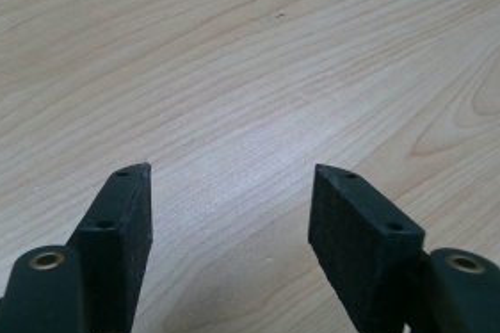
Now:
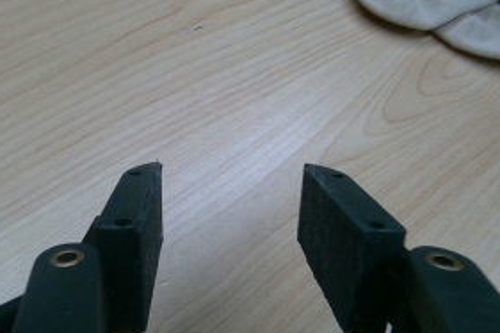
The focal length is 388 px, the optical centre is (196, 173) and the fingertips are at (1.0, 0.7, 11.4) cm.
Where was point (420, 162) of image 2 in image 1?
out of view
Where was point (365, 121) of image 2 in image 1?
[455, 113]
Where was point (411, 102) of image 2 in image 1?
out of view
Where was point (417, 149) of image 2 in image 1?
out of view
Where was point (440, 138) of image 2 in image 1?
out of view
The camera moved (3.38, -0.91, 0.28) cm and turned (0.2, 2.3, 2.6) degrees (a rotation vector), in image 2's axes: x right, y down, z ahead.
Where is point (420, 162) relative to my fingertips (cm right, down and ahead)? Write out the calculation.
In image 1: out of view, so can't triangulate
Depth ≈ 17.4 cm
Right of the camera ≈ 10.2 cm
Down from the camera ≈ -0.5 cm
From the fingertips = (right, down, depth) - fingertips = (10.2, -0.5, 17.4) - (1.0, 0.7, 11.4) = (9.2, -1.2, 6.0) cm
Between the fingers? no
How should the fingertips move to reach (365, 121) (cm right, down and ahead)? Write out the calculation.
In image 1: (455, 113)
Lens distortion: small
Without the rotation = (455, 113) rotated by (-0.2, -2.3, -2.6) degrees = (430, 105)
Parallax in x = 430 - 365 = 65 px
Pixels from centre = 430 - 196 = 234 px
Depth = (focal length · move right - pixels from centre · move ahead) / parallax = (388 · 3.38 - 234 · 0.28) / 65 = (1311.44 - 65.52) / 65 = 1245.92 / 65 = 19.2 cm
Right of the camera = (x - centre x) · depth / focal length = (365 - 196) · 19.2 / 388 = 8.4 cm
Down from the camera = (y - centre y) · depth / focal length = (121 - 173) · 19.2 / 388 = -2.6 cm
From the fingertips = (right, down, depth) - fingertips = (8.4, -2.6, 19.2) - (1.0, 0.7, 11.4) = (7.4, -3.3, 7.8) cm
Between the fingers? no
